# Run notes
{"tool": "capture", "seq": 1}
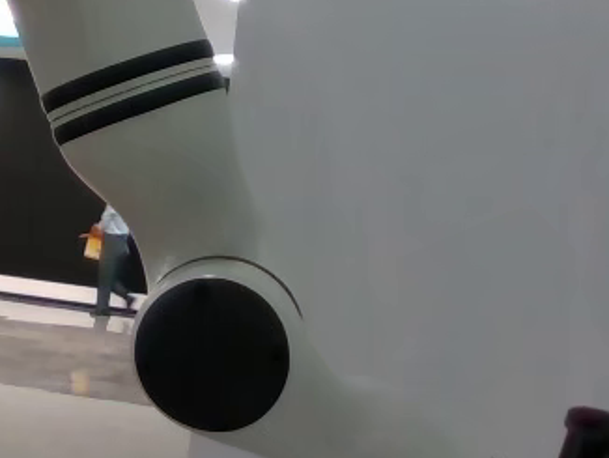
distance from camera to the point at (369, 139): 740 mm
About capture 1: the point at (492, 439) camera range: 719 mm
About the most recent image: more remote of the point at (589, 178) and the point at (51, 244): the point at (51, 244)
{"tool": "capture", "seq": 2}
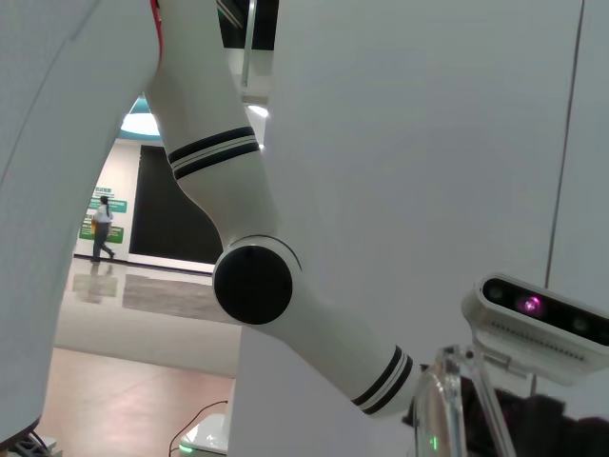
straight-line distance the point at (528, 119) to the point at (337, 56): 250 mm
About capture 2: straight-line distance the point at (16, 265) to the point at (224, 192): 190 mm
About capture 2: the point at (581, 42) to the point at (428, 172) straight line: 229 mm
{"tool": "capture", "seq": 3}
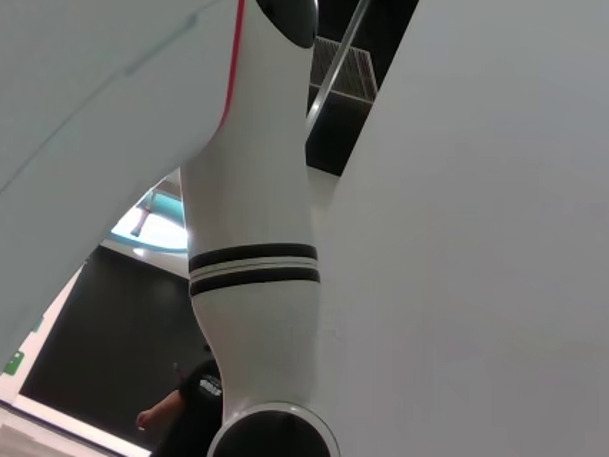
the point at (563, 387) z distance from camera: 721 mm
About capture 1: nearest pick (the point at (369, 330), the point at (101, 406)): the point at (369, 330)
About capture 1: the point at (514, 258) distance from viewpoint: 720 mm
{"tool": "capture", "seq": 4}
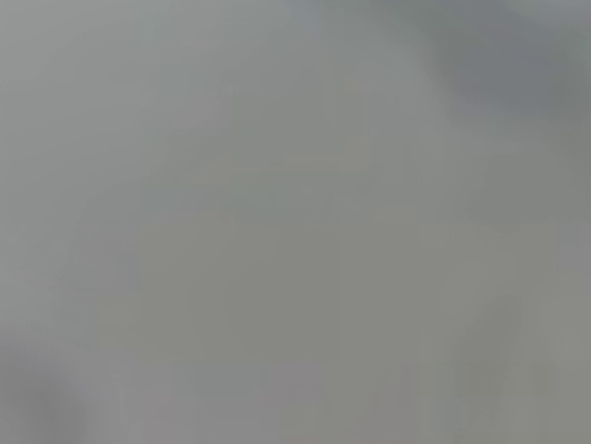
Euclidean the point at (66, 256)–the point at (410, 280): 122 mm
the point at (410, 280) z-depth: 466 mm
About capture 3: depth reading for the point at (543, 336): 737 mm
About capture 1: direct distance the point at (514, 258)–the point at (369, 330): 105 mm
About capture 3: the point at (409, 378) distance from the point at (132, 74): 493 mm
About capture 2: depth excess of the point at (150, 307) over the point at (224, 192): 3486 mm
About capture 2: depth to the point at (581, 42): 681 mm
